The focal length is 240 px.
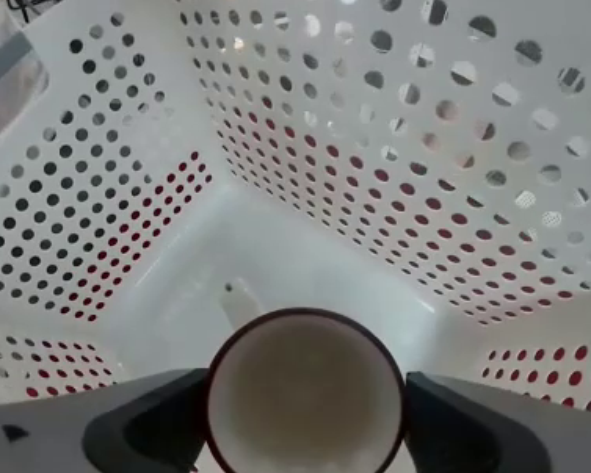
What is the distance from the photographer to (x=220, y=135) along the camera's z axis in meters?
0.20

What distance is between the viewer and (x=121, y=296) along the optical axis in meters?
0.21

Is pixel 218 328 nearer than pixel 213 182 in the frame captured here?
Yes

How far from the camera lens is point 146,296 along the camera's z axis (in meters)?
0.22

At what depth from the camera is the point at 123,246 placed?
0.20 m

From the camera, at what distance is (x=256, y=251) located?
230 millimetres

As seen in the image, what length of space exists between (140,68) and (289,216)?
177 mm

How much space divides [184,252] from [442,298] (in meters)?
0.25

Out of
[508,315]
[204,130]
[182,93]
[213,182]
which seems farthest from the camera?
[213,182]

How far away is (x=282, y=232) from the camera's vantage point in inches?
9.26

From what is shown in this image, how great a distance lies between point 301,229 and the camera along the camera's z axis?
0.762 ft

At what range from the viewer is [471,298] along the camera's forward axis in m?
0.15

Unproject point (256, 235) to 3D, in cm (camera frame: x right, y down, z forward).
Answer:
(-4.0, -0.1, 23.7)

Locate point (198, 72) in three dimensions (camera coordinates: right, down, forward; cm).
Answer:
(-7.3, -12.3, 15.3)

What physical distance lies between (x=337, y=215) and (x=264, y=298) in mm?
100

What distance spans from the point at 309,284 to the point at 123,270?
187mm

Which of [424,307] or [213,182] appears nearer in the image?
[424,307]
